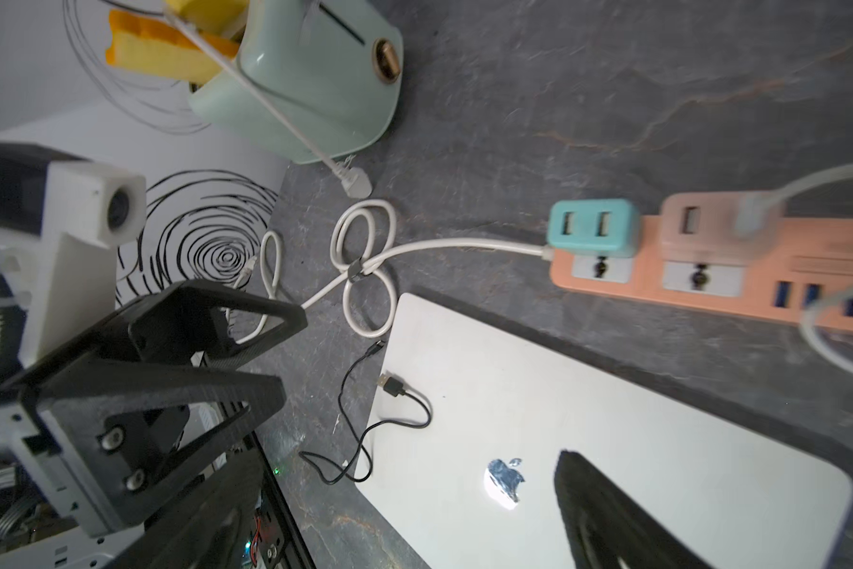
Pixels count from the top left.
Gripper needs to face the teal cube charger at pixel (x=594, y=227). What's the shift across and up/down (m)?
0.100 metres to the right, 0.036 metres up.
If the hand keeps moving straight where it points, how far until the fingertips are level with the teal cube charger at pixel (x=594, y=227) (m)?
Around 0.108 metres.
